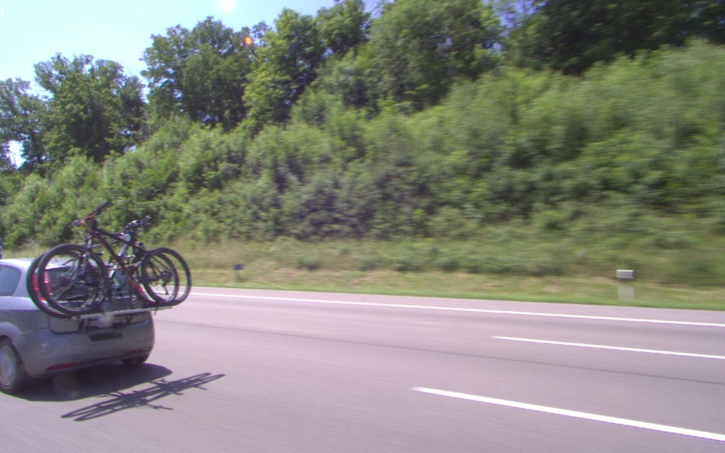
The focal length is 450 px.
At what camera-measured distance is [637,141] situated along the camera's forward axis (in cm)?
2117

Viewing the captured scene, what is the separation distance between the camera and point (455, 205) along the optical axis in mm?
22627

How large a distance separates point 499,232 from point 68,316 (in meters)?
18.4

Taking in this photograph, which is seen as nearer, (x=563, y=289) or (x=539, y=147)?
(x=563, y=289)

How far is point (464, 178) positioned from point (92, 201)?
108ft

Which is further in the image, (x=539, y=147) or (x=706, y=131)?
(x=539, y=147)

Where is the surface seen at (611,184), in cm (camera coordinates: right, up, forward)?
(1025, 162, 1957)

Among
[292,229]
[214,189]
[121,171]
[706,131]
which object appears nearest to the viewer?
[706,131]

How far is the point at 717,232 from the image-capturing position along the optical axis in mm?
16921

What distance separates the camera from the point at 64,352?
13.5 feet

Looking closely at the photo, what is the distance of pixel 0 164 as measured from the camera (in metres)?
75.8

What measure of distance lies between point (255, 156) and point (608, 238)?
24.1m

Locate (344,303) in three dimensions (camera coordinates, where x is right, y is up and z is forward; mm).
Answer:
(-581, -2326, 14122)

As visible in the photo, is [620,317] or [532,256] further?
[532,256]

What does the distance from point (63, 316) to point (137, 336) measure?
0.70 meters

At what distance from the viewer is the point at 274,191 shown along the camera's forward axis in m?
27.8

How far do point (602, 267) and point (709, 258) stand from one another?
3.04 meters

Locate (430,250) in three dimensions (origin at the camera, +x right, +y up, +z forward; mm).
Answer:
(2971, -1045, 20262)

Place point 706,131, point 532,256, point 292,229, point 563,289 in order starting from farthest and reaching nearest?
point 292,229 > point 706,131 > point 532,256 > point 563,289

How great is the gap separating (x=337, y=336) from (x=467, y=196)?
603 inches

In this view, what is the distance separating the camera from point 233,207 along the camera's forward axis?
95.7 ft

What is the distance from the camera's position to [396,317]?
11.2 metres

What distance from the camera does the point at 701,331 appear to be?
30.6 ft
